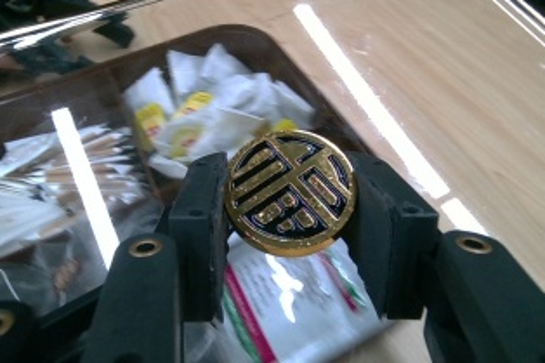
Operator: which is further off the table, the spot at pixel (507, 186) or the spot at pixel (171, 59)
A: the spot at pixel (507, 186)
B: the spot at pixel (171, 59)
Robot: B
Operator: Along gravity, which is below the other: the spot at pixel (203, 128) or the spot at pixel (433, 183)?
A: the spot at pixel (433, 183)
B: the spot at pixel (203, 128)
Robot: A
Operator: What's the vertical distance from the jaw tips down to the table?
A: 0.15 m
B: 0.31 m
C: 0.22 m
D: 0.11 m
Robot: A
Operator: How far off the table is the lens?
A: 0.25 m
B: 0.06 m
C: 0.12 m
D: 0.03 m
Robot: A
